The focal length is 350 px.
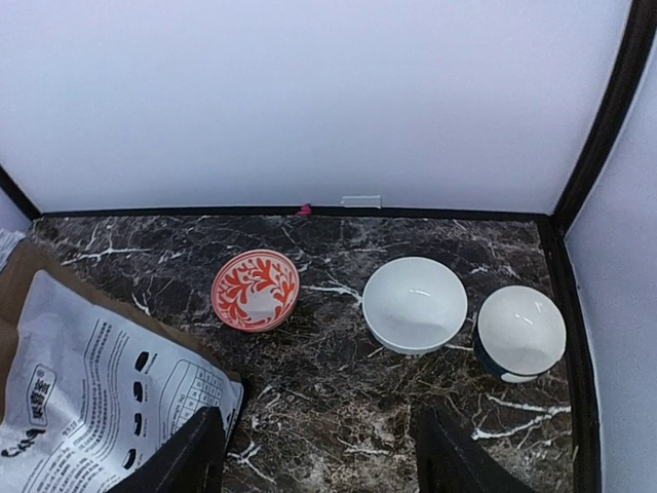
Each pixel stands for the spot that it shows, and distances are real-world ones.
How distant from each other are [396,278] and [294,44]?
1.010 feet

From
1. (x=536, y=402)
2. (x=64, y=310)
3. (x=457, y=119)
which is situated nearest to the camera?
(x=64, y=310)

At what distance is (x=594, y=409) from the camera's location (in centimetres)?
34.3

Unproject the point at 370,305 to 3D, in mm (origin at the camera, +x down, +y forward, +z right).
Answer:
(65, 391, 58)

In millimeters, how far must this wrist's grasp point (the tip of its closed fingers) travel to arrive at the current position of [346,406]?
318

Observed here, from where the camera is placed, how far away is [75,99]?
17.89 inches

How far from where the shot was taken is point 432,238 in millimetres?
503

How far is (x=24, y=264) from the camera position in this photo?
0.178 m

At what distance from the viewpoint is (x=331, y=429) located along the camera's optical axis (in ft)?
1.202

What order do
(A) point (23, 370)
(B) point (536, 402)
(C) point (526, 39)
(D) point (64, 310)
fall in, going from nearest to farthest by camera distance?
1. (A) point (23, 370)
2. (D) point (64, 310)
3. (C) point (526, 39)
4. (B) point (536, 402)

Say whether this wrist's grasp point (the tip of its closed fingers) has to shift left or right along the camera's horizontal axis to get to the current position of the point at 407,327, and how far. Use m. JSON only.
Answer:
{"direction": "right", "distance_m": 0.105}

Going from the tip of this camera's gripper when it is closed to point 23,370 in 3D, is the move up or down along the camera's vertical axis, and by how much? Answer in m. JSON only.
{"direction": "down", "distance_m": 0.020}

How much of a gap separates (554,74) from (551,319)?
0.301 meters

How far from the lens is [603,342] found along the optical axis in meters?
0.372

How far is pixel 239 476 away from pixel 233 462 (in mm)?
18

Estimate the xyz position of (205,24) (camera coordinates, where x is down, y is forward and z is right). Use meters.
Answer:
(-0.273, 0.357, -0.138)

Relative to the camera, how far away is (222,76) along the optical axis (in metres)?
0.417

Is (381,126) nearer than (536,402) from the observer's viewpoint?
No

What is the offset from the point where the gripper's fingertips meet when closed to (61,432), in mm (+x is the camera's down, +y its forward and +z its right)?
(66, 67, -165)

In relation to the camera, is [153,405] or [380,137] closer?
[153,405]

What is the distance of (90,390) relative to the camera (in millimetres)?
191

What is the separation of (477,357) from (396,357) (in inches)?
3.92

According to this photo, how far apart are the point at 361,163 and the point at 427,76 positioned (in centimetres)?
17.0

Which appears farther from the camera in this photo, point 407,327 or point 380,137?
point 380,137

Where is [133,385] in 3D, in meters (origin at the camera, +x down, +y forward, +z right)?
(0.108, 0.234, -0.144)

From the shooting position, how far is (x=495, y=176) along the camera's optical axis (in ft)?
1.592

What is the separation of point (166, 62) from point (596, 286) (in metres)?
0.690
